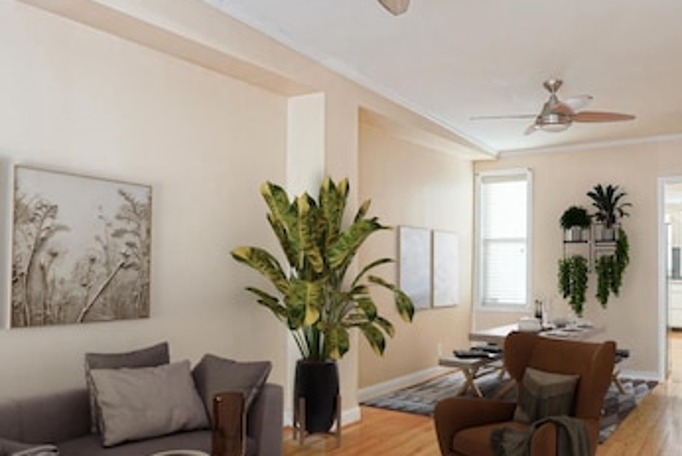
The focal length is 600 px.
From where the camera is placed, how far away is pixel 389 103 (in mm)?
5622

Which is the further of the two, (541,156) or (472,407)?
(541,156)

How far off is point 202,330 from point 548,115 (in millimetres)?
3086

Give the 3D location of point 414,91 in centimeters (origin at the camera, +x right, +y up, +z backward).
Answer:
(69, 125, -556)

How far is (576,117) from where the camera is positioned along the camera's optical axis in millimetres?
4854

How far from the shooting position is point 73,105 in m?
3.51

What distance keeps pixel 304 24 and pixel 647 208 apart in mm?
4940

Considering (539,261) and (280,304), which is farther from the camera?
(539,261)

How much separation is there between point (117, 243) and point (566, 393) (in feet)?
9.08

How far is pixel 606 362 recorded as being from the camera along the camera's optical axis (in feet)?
10.6

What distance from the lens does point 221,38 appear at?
3.88m

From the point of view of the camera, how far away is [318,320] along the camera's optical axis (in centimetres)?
413

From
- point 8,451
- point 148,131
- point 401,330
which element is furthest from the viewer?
point 401,330

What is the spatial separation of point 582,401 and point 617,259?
4222 millimetres

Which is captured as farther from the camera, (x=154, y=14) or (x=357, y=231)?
(x=357, y=231)

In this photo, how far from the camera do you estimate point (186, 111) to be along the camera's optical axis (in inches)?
164

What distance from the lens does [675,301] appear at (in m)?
11.2

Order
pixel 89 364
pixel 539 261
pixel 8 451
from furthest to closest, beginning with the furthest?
pixel 539 261 → pixel 89 364 → pixel 8 451

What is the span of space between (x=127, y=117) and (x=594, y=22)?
3077mm

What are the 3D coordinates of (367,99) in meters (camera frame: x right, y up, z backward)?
(0.24, 1.12, -5.32)

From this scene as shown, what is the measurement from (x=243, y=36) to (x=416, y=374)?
13.9 ft

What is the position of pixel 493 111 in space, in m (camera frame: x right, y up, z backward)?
(1.59, 1.19, -6.18)

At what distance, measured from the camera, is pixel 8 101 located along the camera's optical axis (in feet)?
10.5
